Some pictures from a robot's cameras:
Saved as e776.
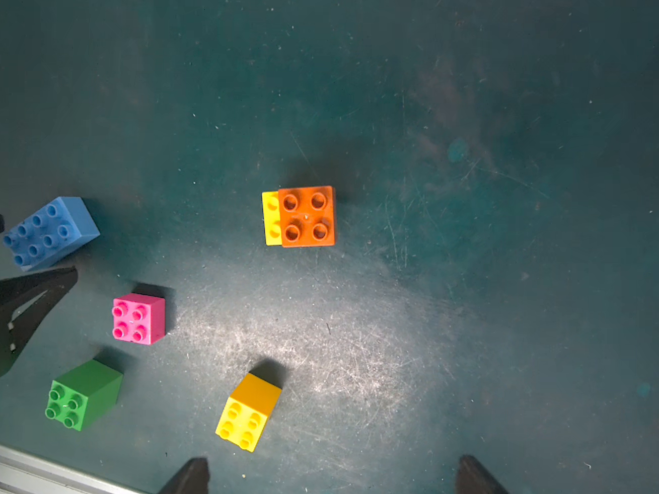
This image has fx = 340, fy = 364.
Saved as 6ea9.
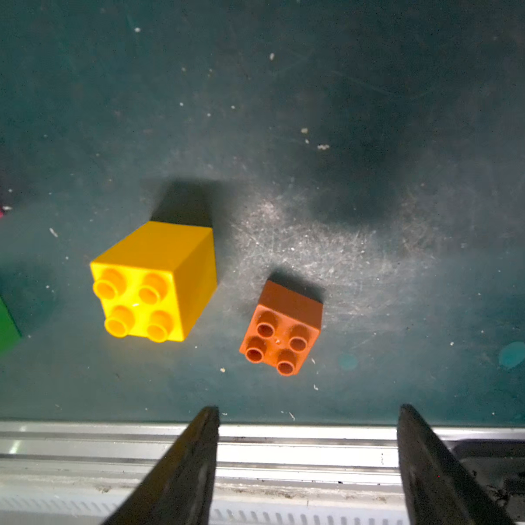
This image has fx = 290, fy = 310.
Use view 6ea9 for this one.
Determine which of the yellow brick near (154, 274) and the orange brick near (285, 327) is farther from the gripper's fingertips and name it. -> The yellow brick
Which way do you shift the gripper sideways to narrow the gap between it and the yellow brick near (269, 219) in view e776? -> Left
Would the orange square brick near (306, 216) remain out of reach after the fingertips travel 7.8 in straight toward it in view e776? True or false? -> False
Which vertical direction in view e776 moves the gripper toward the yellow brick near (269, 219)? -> Up
